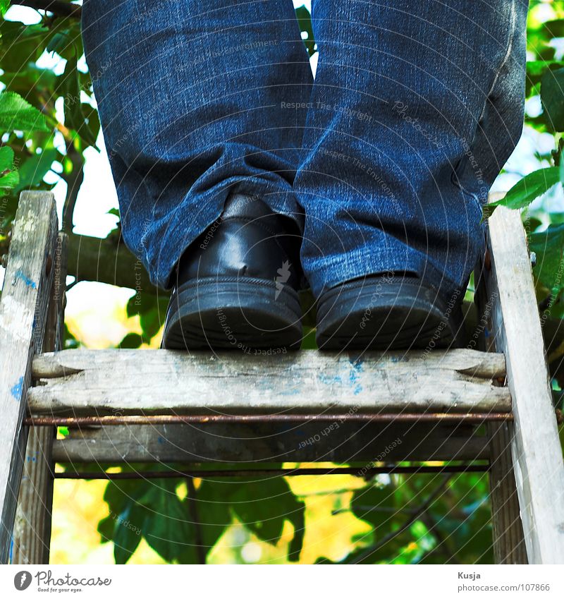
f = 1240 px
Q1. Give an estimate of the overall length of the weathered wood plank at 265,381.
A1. I'd put the weathered wood plank at 265,381 at 270 mm.

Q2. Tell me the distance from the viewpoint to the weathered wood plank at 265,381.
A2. Roughly 707 mm.

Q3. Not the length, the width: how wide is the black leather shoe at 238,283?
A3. I'd say 86 mm.

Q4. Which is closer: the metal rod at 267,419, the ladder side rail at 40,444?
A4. The metal rod sits closer.

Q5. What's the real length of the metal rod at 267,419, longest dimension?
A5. I'd put the metal rod at 267,419 at 271 mm.

